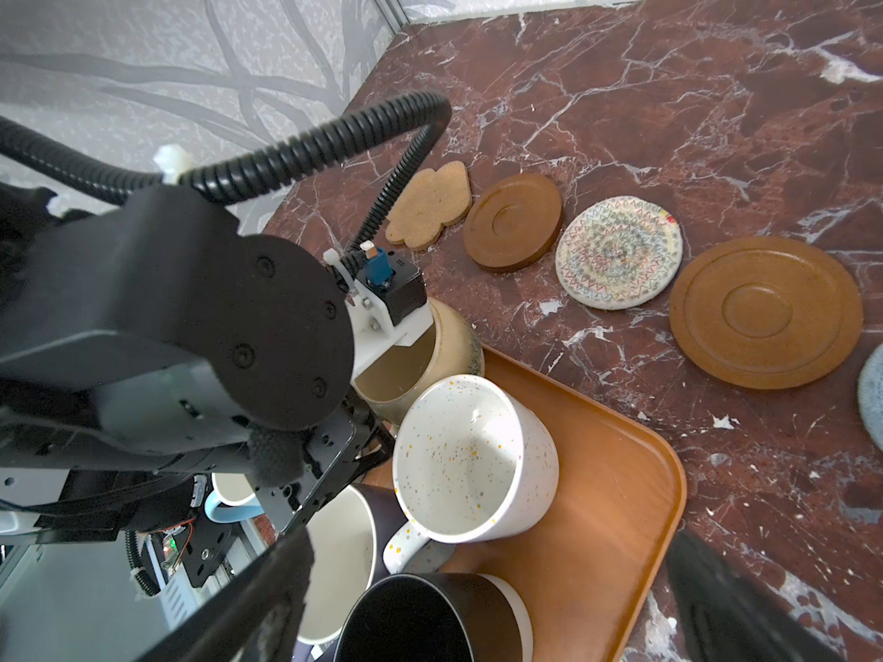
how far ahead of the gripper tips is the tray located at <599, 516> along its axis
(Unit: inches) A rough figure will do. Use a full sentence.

The forward distance from the fingertips along the gripper's pointing direction to the tray located at <599, 516> is 5 in.

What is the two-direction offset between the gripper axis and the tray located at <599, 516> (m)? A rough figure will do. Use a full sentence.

In the tool frame, pointing the fingers straight at the tray located at <599, 516> calls for a shift of 0.08 m to the right and 0.14 m down.

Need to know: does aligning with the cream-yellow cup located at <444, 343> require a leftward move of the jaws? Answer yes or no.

Yes.

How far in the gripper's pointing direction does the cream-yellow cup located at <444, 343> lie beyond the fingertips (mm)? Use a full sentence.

The along-axis distance from the fingertips to the cream-yellow cup located at <444, 343> works out to 164 mm.

